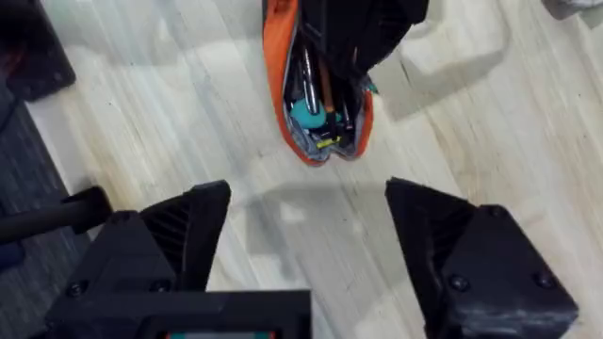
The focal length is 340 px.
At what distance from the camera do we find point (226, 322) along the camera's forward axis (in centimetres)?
9.3

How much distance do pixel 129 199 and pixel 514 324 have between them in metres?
0.437

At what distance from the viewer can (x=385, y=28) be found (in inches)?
9.11

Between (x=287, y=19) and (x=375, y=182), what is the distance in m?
0.220

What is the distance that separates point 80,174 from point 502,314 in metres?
0.475

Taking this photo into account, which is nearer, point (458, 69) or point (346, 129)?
point (346, 129)

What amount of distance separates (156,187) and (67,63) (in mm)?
187

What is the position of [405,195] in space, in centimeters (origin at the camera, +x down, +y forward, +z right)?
(1.5, 16.5, 4.8)

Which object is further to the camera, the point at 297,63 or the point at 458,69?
the point at 458,69

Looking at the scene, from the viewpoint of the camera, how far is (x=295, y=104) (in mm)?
403

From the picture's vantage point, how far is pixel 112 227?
135mm

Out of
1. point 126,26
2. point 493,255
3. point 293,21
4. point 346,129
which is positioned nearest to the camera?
point 493,255

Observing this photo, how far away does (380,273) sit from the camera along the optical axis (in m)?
0.439

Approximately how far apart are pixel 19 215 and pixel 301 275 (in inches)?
11.91

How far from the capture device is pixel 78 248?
120.7 centimetres

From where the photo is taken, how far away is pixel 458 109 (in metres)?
0.438

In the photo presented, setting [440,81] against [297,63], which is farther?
[440,81]

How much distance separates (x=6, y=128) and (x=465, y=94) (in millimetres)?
1413

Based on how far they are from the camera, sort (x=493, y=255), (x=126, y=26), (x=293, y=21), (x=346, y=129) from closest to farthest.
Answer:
(x=493, y=255)
(x=293, y=21)
(x=346, y=129)
(x=126, y=26)

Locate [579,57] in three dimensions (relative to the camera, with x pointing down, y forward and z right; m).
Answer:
(-0.137, 0.440, 0.351)

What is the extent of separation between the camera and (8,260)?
120.7 centimetres

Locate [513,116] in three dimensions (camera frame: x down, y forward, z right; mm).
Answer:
(-62, 440, 266)

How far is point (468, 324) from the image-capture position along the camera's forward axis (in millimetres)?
97
